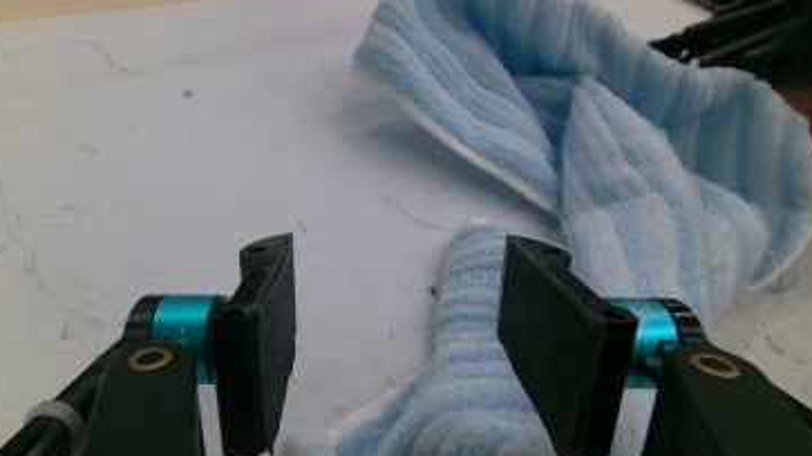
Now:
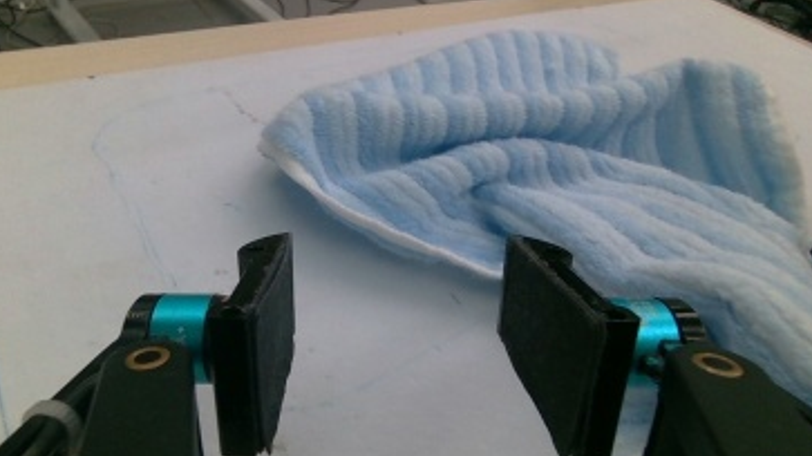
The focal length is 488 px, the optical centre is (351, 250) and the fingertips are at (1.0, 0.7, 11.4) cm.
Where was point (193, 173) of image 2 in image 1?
[52, 119]
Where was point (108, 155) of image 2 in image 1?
out of view
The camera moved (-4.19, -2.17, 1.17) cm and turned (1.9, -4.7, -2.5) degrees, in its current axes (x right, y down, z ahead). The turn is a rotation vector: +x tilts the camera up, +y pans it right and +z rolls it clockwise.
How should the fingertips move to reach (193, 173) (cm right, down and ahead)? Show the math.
Same point in image 1: (52, 119)
Lens distortion: small
Without the rotation = (52, 119) rotated by (-1.9, 4.7, 2.5) degrees = (112, 130)
Shift in x = 112 − 193 = -81 px
Pixels from centre = 112 − 351 = -239 px
Depth = (focal length × move right − pixels from centre × move ahead) ÷ shift = (488 × (-4.19) − (-239) × 1.17) ÷ (-81) = (-2044.72 − (-279.63)) ÷ (-81) = -1765.09 ÷ (-81) = 21.8 cm
Right of the camera = (x − centre x) × depth ÷ focal length = (193 − 351) × 21.8 ÷ 488 = -7.1 cm
Down from the camera = (y − centre y) × depth ÷ focal length = (173 − 250) × 21.8 ÷ 488 = -3.4 cm
From the fingertips = (right, down, depth) − fingertips = (-7.1, -3.4, 21.8) − (1.0, 0.7, 11.4) = (-8.1, -4.1, 10.4) cm
Between the fingers? no
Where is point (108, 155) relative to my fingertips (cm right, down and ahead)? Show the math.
Same point in image 1: out of view, so can't triangulate
Depth ≈ 20.9 cm
Right of the camera = (x − centre x) × depth ÷ focal length = (108 − 351) × 20.9 ÷ 488 = -10.4 cm
Down from the camera = (y − centre y) × depth ÷ focal length = (155 − 250) × 20.9 ÷ 488 = -4.1 cm
From the fingertips = (right, down, depth) − fingertips = (-10.4, -4.1, 20.9) − (1.0, 0.7, 11.4) = (-11.4, -4.8, 9.5) cm
Between the fingers? no
